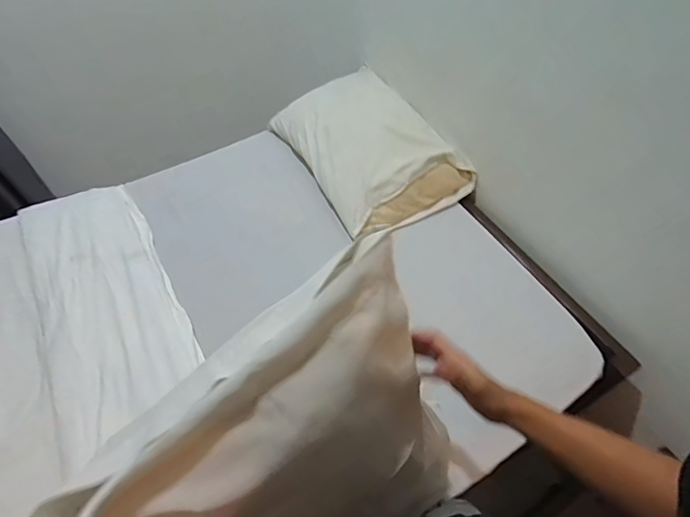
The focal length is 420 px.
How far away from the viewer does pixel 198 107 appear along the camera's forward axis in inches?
60.71

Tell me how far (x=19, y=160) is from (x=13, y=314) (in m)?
0.75

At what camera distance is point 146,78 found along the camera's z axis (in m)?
1.47

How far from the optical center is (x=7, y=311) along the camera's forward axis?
105.9 cm

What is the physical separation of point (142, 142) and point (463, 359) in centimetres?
147.6

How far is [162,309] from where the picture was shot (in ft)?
3.33

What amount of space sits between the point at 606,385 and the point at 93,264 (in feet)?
4.19

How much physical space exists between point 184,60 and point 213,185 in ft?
1.49

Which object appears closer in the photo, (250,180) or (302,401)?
(302,401)

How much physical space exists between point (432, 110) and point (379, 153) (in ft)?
0.80

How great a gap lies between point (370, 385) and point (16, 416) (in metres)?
0.84

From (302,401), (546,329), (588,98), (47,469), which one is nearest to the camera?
(302,401)

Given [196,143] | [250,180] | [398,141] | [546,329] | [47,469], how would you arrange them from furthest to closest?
1. [196,143]
2. [250,180]
3. [398,141]
4. [546,329]
5. [47,469]

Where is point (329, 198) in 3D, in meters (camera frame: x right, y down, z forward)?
(-0.044, -0.172, 1.205)

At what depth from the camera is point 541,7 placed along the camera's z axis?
2.797 feet

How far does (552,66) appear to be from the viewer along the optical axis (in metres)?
0.76

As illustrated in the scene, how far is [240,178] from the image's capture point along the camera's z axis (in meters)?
1.44

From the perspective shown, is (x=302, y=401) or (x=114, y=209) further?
(x=114, y=209)

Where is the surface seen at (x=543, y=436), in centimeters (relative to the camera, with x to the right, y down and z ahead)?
(24.2, 21.7, 50.4)

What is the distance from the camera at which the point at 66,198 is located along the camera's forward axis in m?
1.20

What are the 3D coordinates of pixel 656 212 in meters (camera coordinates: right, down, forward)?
(0.504, -0.075, 0.663)

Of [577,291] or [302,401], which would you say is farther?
[577,291]

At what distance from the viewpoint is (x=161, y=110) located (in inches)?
60.53
